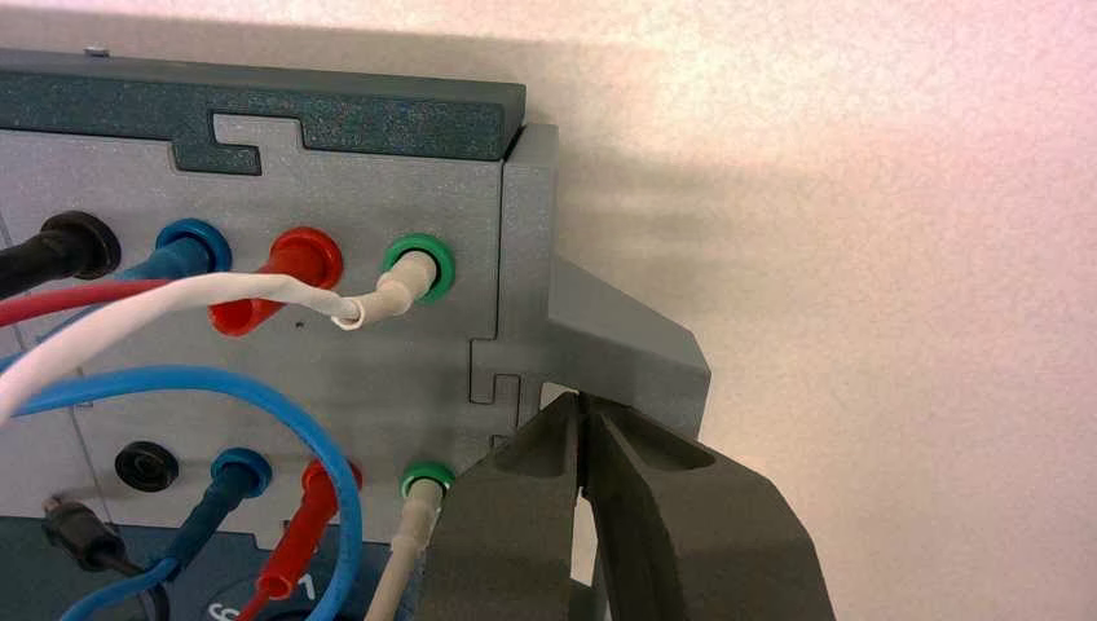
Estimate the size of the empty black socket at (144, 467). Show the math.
Physical size ≈ 1.7 cm
Endpoints: (114, 467), (179, 467)
Apparent size = 179 - 114 = 65 px
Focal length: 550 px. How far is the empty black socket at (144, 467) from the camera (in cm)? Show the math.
Distance from the camera = focal length * physical size / apparent size = 550 * 1.7 / 65 = 14.4 cm
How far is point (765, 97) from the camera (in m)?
0.17
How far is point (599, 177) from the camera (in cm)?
18.5
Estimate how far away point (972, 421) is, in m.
0.22
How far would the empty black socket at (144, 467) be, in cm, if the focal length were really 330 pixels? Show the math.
Distance from the camera = focal length * physical size / apparent size = 330 * 1.7 / 65 = 8.6 cm
